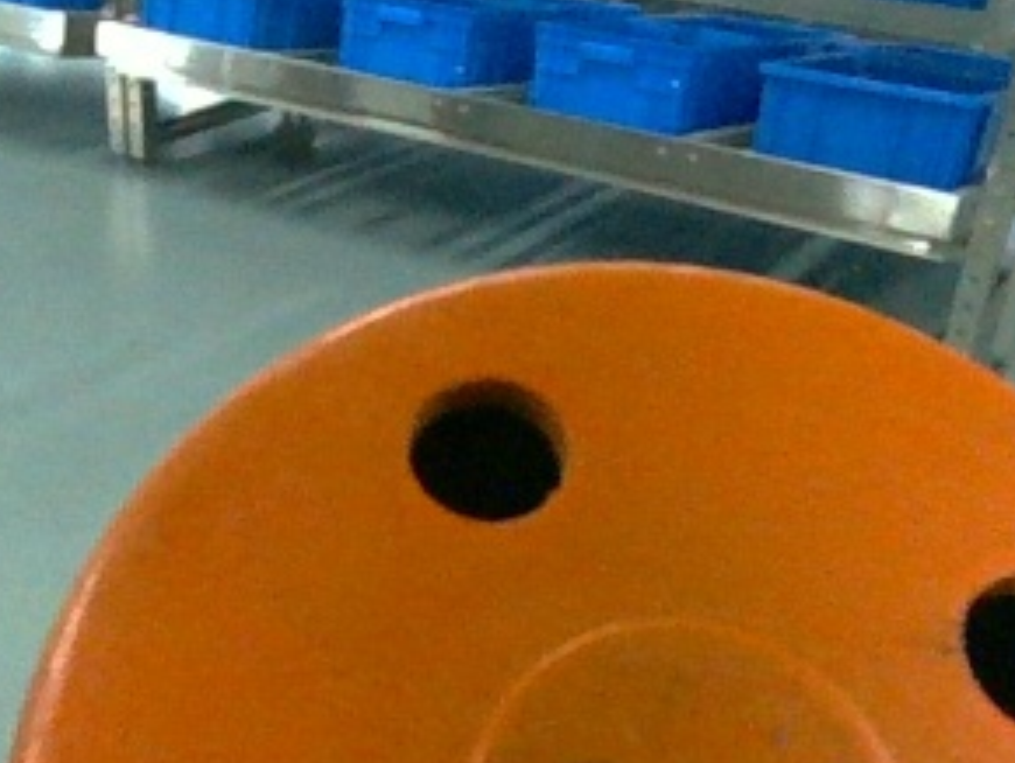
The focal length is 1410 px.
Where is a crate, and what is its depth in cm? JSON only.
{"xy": [901, 131], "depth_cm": 226.7}
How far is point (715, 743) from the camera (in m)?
0.077
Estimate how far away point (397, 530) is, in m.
0.082
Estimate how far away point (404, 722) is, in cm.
7.8
